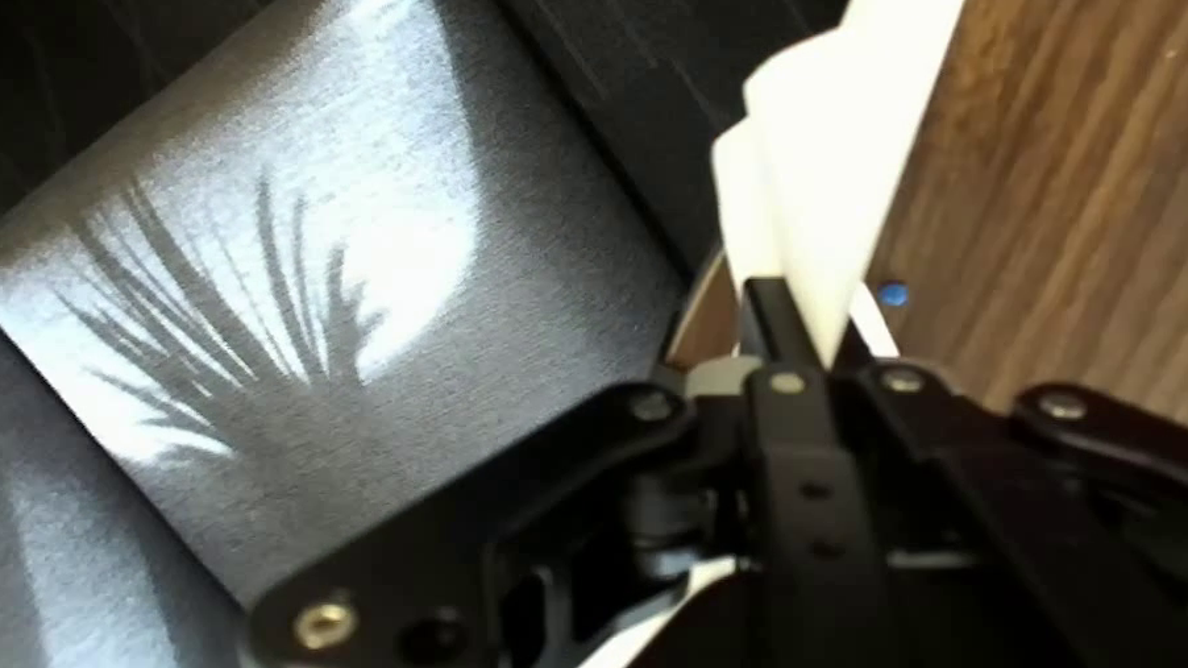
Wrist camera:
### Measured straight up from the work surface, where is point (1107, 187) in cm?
0.0

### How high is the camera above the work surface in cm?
19.2

